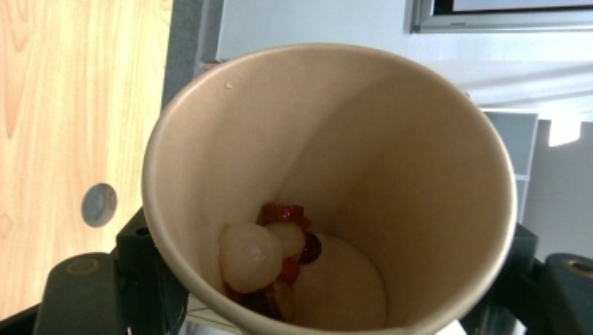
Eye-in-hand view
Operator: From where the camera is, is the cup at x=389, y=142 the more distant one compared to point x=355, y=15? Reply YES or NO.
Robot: NO
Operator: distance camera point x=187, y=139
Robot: 0.085 metres
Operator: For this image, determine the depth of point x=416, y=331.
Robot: 0.053 metres
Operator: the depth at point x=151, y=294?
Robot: 0.073 metres
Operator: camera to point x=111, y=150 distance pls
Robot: 0.378 metres
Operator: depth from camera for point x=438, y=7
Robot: 1.362 metres
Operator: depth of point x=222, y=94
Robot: 0.091 metres
